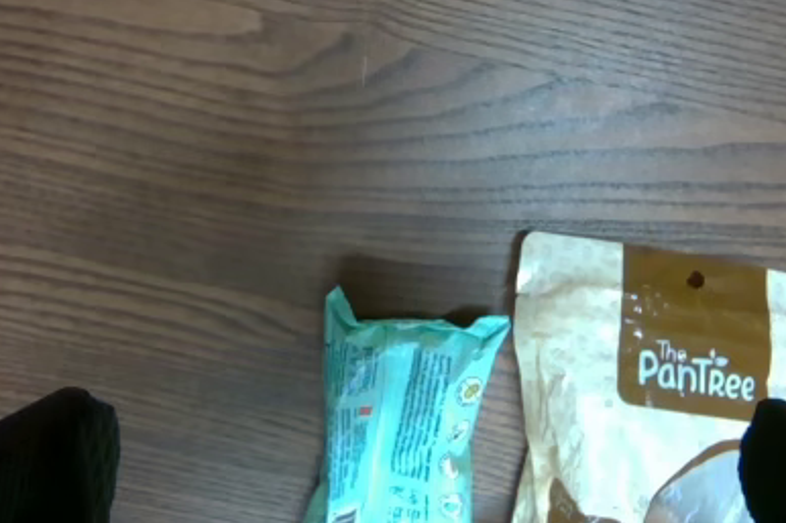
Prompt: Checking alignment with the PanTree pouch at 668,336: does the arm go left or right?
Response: right

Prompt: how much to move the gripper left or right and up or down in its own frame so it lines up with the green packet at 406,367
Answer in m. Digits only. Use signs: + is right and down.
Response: -0.007, 0.108

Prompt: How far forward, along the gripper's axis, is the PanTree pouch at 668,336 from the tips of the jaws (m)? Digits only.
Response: 0.151

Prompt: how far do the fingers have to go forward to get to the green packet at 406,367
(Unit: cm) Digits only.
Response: 13.9

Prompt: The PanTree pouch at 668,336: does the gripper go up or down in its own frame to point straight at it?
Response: down

